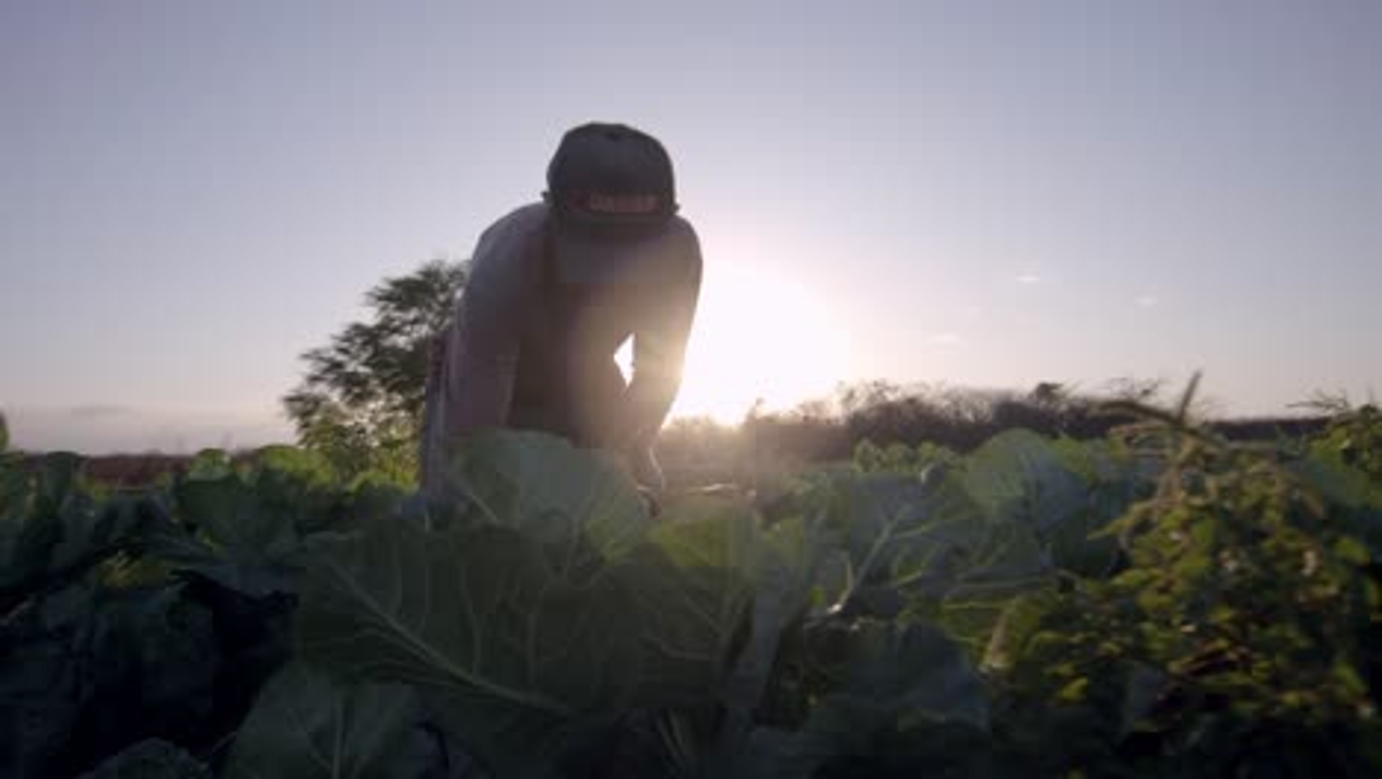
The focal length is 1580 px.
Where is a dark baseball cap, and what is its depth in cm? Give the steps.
Position in the image: (612, 205)
Edge pixels: (597, 122), (630, 281)
Span in the image = √((630 - 597)² + (281 - 122)²) = 162 px
Actual span ≈ 26.4 cm
Depth = focal length · actual span / span in the image = 1580 · 26.4 / 162 = 257.5 cm
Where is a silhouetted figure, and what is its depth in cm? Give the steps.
Position in the image: (574, 308)
Edge pixels: (432, 488), (654, 140)
Span in the image = √((654 - 432)² + (488 - 140)²) = 413 px
Actual span ≈ 69.0 cm
Depth = focal length · actual span / span in the image = 1580 · 69.0 / 413 = 264.0 cm
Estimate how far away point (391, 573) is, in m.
1.080
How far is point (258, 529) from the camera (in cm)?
143.4
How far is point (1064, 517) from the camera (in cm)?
122.8
